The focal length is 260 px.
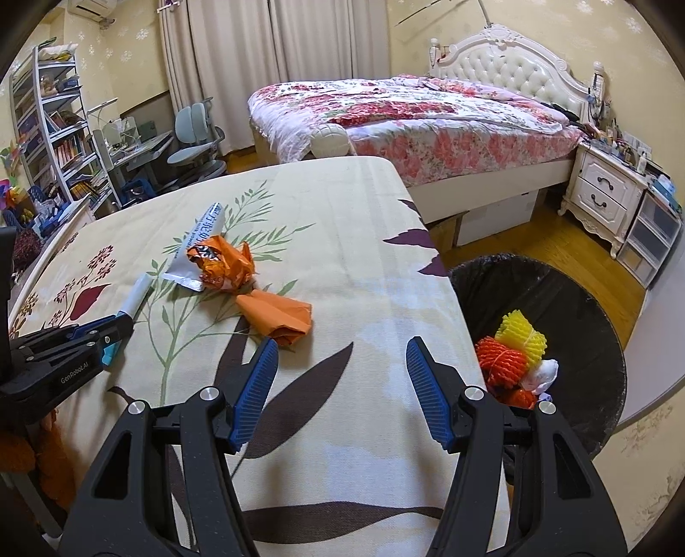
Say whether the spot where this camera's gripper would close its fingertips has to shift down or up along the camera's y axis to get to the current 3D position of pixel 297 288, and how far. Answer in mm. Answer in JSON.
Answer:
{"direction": "up", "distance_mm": 28}

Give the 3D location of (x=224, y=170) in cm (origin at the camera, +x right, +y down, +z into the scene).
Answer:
(-111.0, -98.6, 214.4)

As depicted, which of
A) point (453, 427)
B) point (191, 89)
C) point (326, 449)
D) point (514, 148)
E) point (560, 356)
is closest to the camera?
point (453, 427)

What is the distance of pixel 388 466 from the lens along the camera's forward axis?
4.23 inches

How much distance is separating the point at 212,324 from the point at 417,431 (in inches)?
6.08

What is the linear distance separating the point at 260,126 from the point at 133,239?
3.301 ft

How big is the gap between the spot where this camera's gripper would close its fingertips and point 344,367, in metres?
0.027

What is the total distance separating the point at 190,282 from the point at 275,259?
79 mm

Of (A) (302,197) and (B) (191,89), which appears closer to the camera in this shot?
(A) (302,197)

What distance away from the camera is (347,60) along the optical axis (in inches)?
88.51

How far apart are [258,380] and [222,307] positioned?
0.388ft

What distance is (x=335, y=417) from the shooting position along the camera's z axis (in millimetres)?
128

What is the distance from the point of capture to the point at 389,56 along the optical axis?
2354 mm

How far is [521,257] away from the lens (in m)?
0.294

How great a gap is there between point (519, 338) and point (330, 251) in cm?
25.1

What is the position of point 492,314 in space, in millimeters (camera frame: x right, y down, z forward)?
(208, 52, 324)

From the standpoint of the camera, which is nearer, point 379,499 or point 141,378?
point 379,499

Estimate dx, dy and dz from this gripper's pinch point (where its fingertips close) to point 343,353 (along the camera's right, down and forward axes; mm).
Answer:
(-1, 10, 27)

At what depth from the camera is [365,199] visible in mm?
286

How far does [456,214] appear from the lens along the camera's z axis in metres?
1.004

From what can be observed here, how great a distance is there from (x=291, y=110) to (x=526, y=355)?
3.315 ft

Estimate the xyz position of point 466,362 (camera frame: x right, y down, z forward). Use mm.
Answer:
(78, 54, 148)

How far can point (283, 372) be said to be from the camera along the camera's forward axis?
14.8cm

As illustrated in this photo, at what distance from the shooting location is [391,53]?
7.671 feet

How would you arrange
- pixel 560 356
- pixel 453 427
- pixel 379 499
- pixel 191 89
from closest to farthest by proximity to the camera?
pixel 453 427, pixel 379 499, pixel 560 356, pixel 191 89

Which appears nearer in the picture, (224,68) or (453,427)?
(453,427)

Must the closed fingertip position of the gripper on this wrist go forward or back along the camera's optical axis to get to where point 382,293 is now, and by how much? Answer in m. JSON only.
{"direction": "forward", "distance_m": 0.060}
